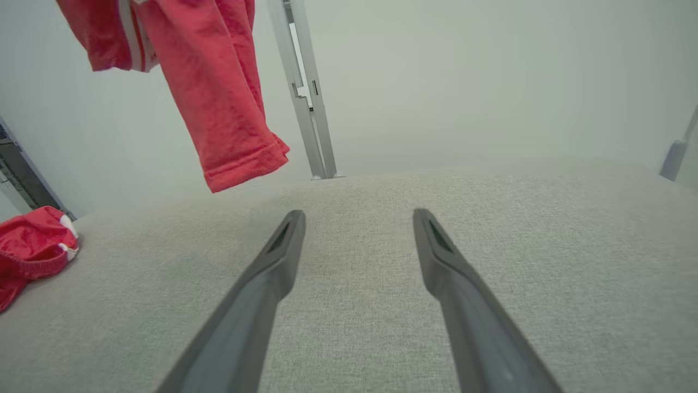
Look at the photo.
What's the depth to pixel column 626, row 373 in centimetres? No need to be exact. Write numbers in words.
Sixteen centimetres.
What's the z-distance of pixel column 194, row 260 from the camera in centimetres? No need to be exact. Write numbers in words.
Thirty-two centimetres.
Given pixel column 547, row 147 and pixel column 371, row 365, return the one closer to the camera.
Pixel column 371, row 365.
Pixel column 398, row 340 or pixel column 387, row 197, which one's closer?
Pixel column 398, row 340.
Tell me how far into the scene pixel column 417, row 165 sits, measured from the camera. (in centimetres) No need to be exact. Write numbers in words.
Seventy-eight centimetres.
Not the pixel distance, the real one: how far is pixel column 371, row 365 from pixel column 626, row 373 in centimetres? No need to be exact. Write numbers in words.
Sixteen centimetres.
